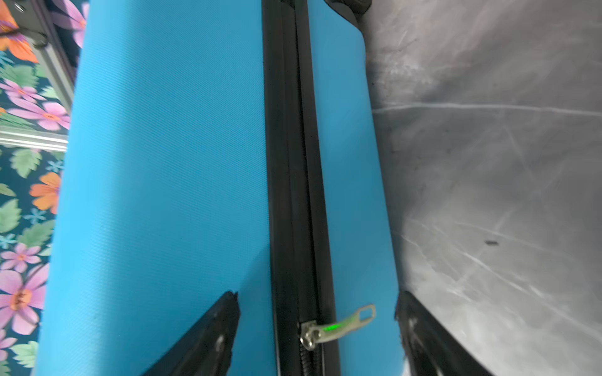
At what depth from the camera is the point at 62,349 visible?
0.07m

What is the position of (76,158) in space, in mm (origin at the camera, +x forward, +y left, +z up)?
(79, 89, 8)

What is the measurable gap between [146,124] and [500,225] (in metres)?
0.20

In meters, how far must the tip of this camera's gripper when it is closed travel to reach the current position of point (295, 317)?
0.02

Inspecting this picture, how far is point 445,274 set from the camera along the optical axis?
0.16m

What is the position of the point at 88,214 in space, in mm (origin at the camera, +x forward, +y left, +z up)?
(74, 80, -11)

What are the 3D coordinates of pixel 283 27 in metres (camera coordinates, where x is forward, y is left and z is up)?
(0.130, 0.019, 0.089)

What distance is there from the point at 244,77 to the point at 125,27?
0.159 feet

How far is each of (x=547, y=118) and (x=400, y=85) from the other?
0.11m

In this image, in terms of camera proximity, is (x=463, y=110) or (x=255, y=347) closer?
(x=255, y=347)

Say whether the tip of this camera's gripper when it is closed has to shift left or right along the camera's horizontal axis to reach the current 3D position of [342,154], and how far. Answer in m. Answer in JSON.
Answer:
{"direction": "right", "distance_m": 0.021}

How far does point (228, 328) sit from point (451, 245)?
15.4 centimetres

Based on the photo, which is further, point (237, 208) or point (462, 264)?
point (462, 264)

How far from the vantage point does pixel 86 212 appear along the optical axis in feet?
0.24

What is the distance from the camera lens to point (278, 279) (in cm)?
10.2

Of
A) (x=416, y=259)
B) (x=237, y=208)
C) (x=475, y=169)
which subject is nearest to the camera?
(x=237, y=208)

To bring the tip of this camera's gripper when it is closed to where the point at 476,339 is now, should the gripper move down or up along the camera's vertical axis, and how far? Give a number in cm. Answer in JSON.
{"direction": "down", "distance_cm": 4.7}

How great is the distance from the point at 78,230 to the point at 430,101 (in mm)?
225

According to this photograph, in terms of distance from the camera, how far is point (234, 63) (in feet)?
0.36

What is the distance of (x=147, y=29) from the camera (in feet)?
0.29

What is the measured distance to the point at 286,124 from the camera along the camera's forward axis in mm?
120

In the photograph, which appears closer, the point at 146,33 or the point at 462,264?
the point at 146,33

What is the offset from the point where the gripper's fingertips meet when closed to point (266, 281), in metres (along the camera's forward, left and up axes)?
(0.008, 0.022, 0.005)

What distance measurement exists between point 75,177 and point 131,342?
2.32 inches

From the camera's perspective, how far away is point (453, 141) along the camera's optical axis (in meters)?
0.16

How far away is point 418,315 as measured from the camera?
0.07 m

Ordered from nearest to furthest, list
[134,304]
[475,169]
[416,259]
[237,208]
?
[134,304] → [237,208] → [475,169] → [416,259]
